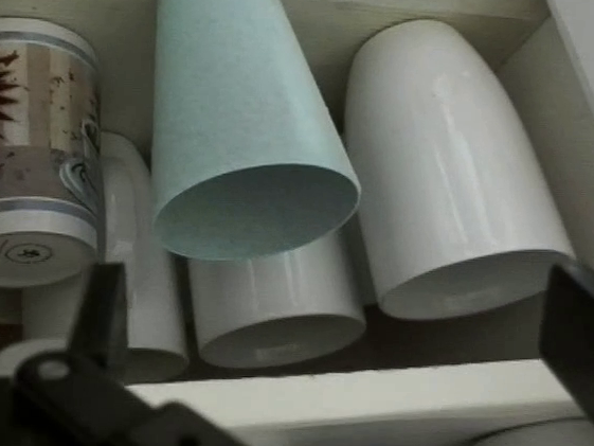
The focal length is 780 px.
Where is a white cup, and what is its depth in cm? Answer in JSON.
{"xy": [280, 317], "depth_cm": 38.6}
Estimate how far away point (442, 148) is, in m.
0.381
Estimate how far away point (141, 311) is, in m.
0.406
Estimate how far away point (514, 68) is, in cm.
46.7
